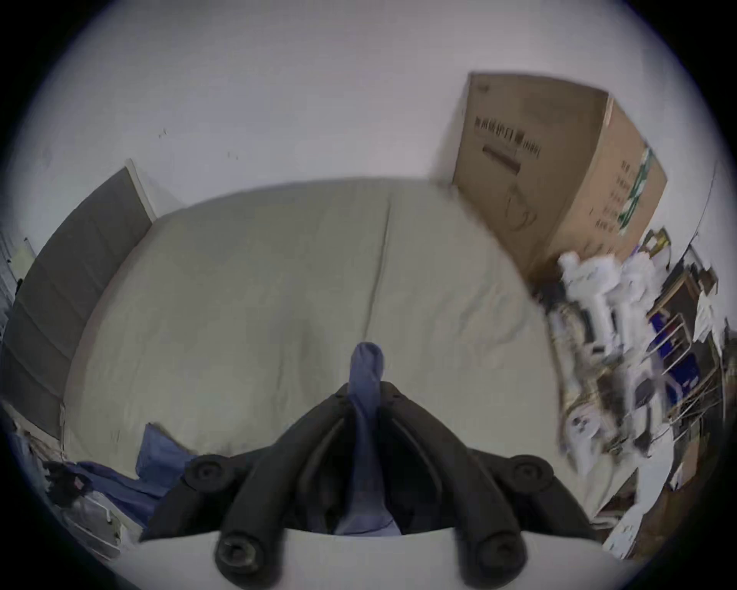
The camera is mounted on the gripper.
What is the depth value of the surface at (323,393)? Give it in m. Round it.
About 0.30 meters.
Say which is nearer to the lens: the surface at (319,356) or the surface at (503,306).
The surface at (319,356).
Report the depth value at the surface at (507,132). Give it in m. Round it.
About 0.44 meters.
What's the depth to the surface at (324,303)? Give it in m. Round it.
About 0.40 meters.
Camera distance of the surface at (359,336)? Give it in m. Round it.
About 0.36 meters.
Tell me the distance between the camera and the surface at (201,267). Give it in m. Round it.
About 0.47 meters.
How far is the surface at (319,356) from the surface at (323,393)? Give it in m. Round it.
About 0.06 meters.
